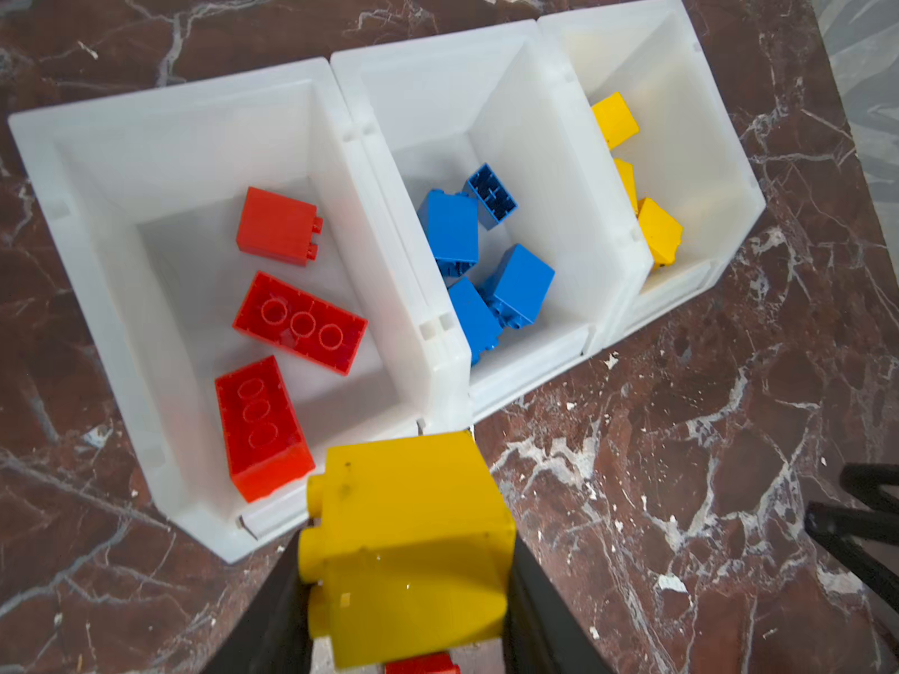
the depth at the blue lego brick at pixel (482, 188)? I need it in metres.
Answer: 0.23 metres
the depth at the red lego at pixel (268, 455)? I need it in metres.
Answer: 0.16 metres
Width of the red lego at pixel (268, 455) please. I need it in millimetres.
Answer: 32 millimetres
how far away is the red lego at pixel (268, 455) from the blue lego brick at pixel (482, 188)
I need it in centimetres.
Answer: 18 centimetres
